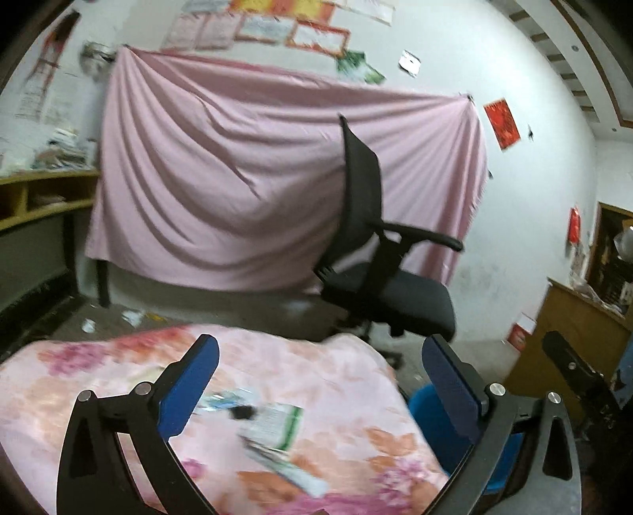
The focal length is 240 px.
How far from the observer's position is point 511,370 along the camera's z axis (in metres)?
0.604

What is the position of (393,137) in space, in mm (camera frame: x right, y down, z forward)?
(354, -603, 982)

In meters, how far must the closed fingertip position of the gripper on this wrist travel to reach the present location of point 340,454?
0.161

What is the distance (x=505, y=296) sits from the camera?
149.1cm

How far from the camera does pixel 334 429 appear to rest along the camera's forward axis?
0.720 ft

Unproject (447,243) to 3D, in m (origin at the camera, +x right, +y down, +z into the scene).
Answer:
(0.279, -0.051, 0.471)

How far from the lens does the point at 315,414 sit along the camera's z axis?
0.238 metres

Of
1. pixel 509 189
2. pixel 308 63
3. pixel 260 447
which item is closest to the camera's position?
pixel 260 447

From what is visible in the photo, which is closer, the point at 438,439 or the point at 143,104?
the point at 438,439

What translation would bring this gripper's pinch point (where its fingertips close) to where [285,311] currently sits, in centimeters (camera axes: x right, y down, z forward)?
(-15.8, 18.1, 104.7)

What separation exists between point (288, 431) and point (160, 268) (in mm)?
973

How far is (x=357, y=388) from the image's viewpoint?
0.278 meters

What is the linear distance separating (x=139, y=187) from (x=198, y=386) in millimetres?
1072

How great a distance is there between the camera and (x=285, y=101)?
837mm

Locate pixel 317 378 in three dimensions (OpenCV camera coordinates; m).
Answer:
(-0.001, 0.141, 0.287)

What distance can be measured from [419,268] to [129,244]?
141.6cm

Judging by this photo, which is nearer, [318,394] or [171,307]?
[318,394]

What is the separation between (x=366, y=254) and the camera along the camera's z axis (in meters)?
1.115

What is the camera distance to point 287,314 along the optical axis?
118.5 centimetres

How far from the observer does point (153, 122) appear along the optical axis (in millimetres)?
723

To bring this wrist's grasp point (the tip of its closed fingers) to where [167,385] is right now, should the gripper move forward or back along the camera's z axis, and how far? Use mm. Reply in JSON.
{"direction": "back", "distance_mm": 65}

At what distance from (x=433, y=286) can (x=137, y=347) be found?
3.055 feet

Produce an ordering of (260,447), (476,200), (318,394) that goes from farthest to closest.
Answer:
(476,200) > (318,394) > (260,447)

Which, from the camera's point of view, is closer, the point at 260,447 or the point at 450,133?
the point at 260,447

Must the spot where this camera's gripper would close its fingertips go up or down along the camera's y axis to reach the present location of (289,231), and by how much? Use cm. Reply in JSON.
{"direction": "up", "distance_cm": 18.4}

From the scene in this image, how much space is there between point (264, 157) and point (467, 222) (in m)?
0.999

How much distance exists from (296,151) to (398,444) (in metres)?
0.990
